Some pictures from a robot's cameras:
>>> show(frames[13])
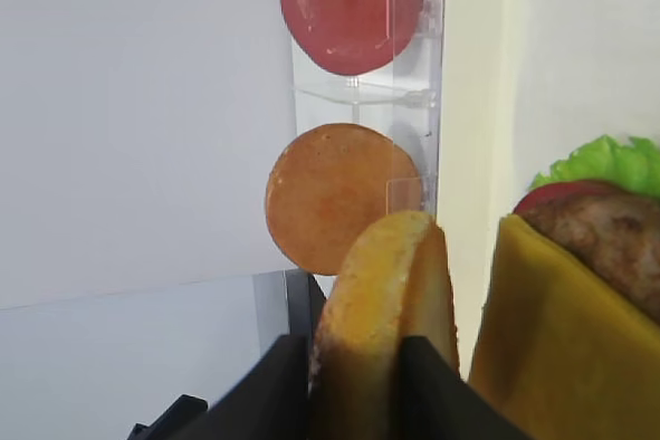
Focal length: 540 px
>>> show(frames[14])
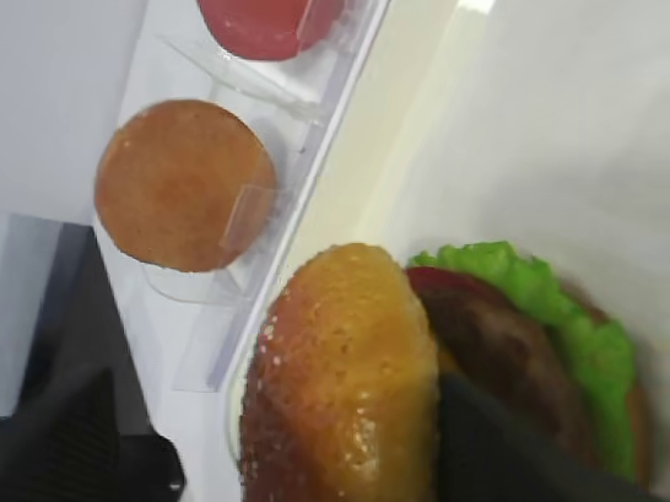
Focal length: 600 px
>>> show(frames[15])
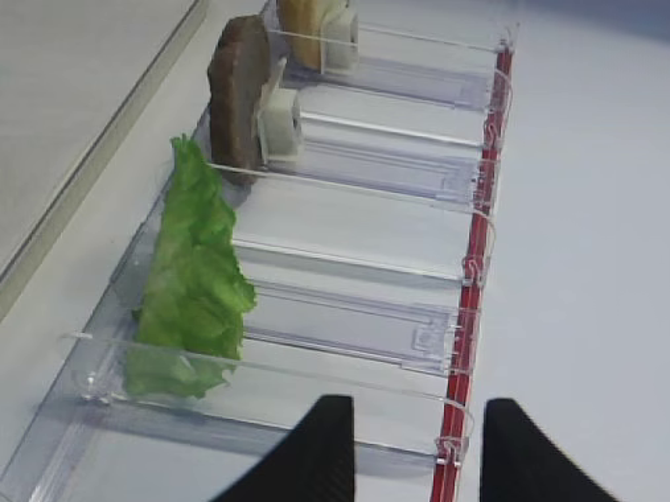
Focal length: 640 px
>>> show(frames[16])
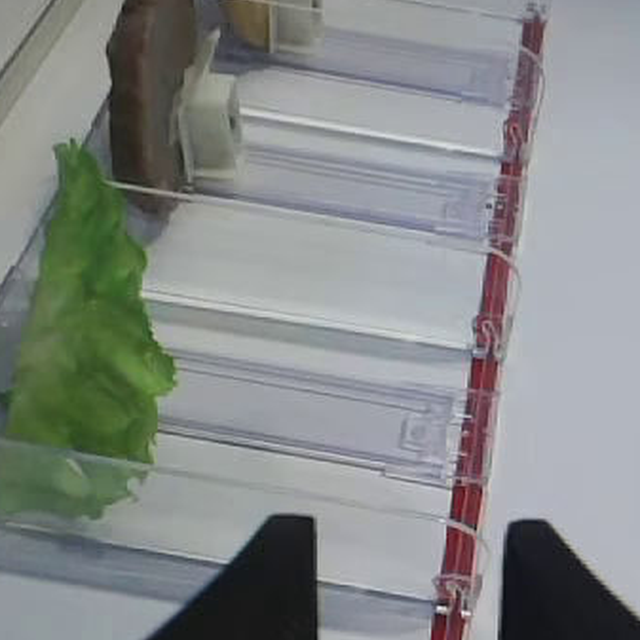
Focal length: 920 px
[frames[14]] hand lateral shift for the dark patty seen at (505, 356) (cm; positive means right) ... +5.6
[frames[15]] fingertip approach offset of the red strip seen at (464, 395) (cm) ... 17.3
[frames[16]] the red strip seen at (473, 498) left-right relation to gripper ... right
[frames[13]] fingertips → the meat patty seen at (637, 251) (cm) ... 7.0
